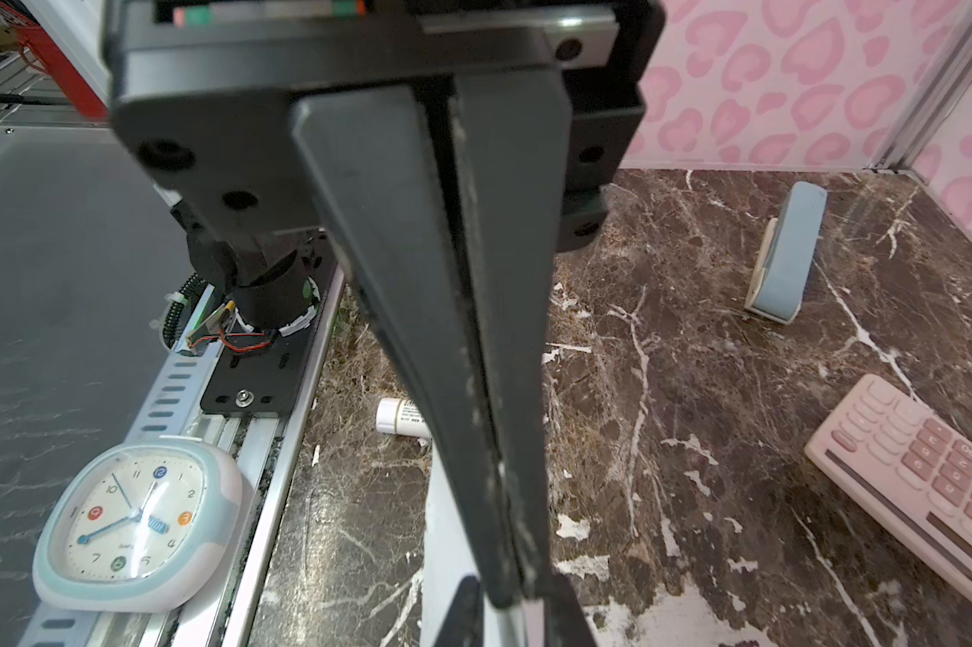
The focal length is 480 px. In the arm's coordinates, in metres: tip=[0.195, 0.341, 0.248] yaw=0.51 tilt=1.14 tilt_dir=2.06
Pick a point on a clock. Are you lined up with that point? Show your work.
Clock: at (137, 521)
Going straight down, the gripper lands at: (506, 564)
Offset right in the picture: about -0.225 m
Offset up in the picture: about 0.064 m
Picture right, in the arm's axes = (cos(yaw), sin(yaw)) = (cos(0.51), sin(0.51)) = (0.873, 0.488)
Picture up, in the arm's axes = (-sin(yaw), cos(yaw)) = (-0.488, 0.873)
Move = offset right * picture right + offset up * picture up = -0.225 * (0.873, 0.488) + 0.064 * (-0.488, 0.873) = (-0.228, -0.054) m
New position = tip + move = (0.195, 0.341) + (-0.228, -0.054) = (-0.033, 0.287) m
Distance to move = sqrt((-0.228)^2 + (-0.054)^2) = 0.234 m
Lined up (within 0.02 m)? 0.234 >= 0.02, so no
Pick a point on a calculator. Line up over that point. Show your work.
Calculator: at (919, 484)
Going straight down, the gripper lands at: (506, 564)
Offset right in the picture: about 0.302 m
Offset up in the picture: about 0.089 m
Picture right, in the arm's axes = (cos(yaw), sin(yaw)) = (cos(0.51), sin(0.51)) = (0.873, 0.488)
Picture up, in the arm's axes = (-sin(yaw), cos(yaw)) = (-0.488, 0.873)
Move = offset right * picture right + offset up * picture up = 0.302 * (0.873, 0.488) + 0.089 * (-0.488, 0.873) = (0.220, 0.225) m
New position = tip + move = (0.195, 0.341) + (0.220, 0.225) = (0.415, 0.566) m
Distance to move = sqrt(0.220^2 + 0.225^2) = 0.315 m
Lined up before moving (within 0.02 m)? 0.315 >= 0.02, so no
